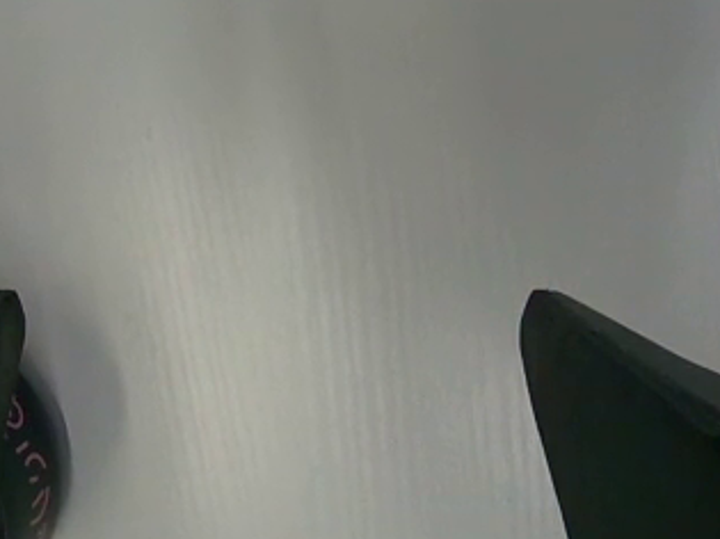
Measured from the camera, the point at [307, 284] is 30.1 cm away.
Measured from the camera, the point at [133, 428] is 32.6 cm away.
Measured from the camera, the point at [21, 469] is 30.1 cm away.
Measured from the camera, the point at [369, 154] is 28.7 cm away.
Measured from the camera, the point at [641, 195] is 27.7 cm away.
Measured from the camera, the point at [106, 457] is 33.1 cm away.
